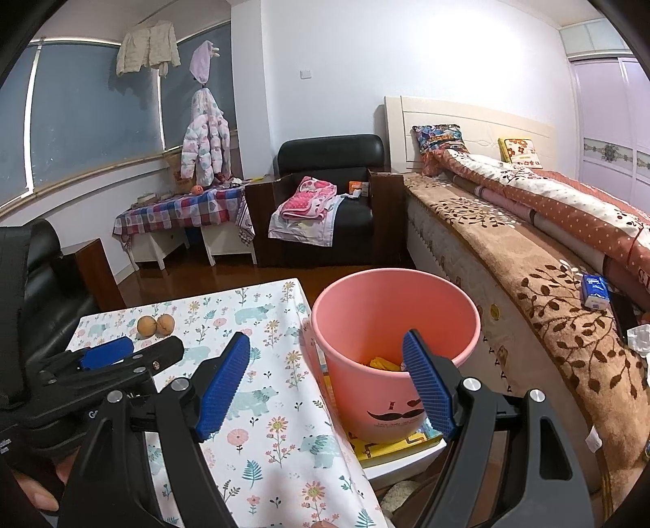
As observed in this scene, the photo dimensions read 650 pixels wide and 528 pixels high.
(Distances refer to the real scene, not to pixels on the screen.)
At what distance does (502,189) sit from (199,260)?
2005mm

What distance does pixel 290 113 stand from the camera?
1760 millimetres

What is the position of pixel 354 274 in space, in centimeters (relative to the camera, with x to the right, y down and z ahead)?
(4.4, 1.0, 39.6)

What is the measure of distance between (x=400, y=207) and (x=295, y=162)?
0.898 m

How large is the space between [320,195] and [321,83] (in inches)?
42.15

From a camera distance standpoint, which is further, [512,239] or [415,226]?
[415,226]

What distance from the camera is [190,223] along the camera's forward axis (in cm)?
149.9

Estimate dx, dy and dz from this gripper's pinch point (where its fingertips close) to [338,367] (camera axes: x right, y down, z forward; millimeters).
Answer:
(12, 70, 124)

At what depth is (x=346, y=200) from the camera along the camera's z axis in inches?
58.62

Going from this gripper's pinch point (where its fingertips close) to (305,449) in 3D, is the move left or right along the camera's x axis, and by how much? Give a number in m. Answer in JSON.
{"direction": "left", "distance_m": 0.020}

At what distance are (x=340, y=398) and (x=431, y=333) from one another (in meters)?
0.181

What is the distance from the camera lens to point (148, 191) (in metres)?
1.892

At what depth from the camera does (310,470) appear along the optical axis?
16.5cm

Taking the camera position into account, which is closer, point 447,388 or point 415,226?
point 447,388

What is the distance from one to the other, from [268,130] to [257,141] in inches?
4.99

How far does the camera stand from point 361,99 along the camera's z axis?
5.436ft

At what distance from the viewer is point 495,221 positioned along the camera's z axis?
2.102 ft

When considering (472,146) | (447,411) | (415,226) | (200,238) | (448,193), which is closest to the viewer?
(447,411)

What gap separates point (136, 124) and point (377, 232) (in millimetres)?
2370

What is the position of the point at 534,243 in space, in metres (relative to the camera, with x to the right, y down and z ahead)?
(0.526, -0.061, 0.470)

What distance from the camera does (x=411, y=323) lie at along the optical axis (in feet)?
1.340

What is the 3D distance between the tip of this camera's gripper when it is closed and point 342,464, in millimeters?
141

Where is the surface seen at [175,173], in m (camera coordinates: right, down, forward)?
(-1.167, -0.729, 1.585)

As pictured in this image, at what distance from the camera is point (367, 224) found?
1.354 meters

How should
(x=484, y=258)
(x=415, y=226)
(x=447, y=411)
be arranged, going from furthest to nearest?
(x=415, y=226) > (x=484, y=258) > (x=447, y=411)

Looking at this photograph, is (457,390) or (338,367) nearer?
(457,390)

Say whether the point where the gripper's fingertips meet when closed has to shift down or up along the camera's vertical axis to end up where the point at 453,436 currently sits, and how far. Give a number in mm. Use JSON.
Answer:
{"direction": "down", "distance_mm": 17}
